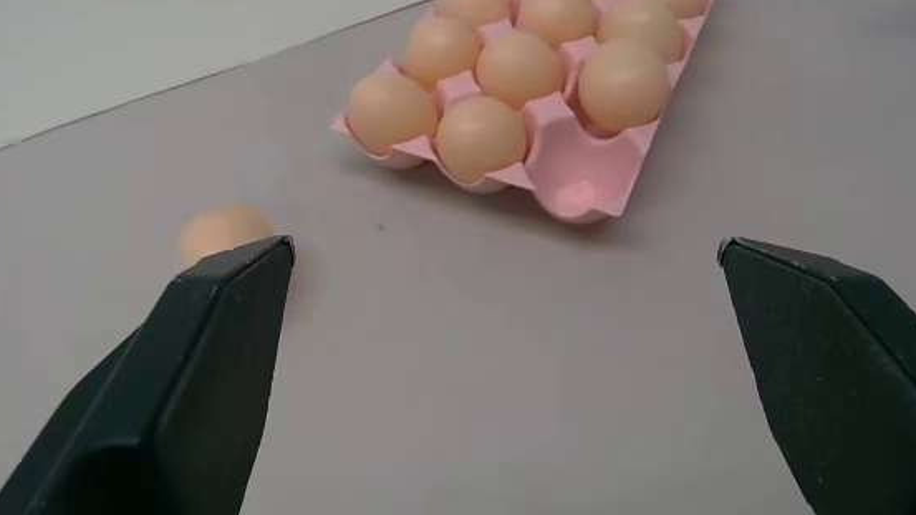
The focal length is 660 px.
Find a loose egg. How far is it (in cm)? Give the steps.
Pixel: (226, 234)
Edge pixels: (177, 246), (264, 215)
Apparent size = sqrt((264 - 177)^2 + (246 - 215)^2) = 92 px
True size ≈ 3.5 cm
Distance = focal length * true size / apparent size = 660 * 3.5 / 92 = 25.1 cm
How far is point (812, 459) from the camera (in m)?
0.079
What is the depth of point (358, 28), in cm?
40.4
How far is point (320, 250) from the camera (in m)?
0.282
